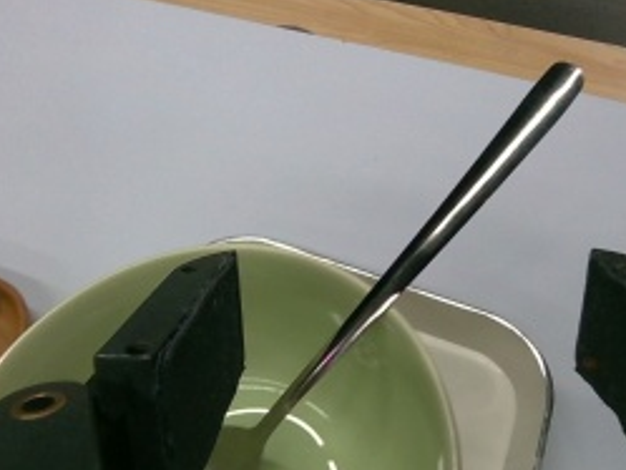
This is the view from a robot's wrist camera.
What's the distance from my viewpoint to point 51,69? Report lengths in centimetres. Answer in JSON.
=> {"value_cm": 34.7}
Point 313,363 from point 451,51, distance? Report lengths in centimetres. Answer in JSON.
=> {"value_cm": 29.0}
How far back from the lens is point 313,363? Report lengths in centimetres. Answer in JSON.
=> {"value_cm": 15.0}
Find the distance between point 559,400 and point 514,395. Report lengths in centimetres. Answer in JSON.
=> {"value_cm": 1.7}
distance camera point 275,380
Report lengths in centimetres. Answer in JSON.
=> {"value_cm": 18.4}
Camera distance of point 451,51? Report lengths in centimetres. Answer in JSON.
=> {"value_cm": 37.1}
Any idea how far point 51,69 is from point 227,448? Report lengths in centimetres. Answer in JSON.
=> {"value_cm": 28.0}
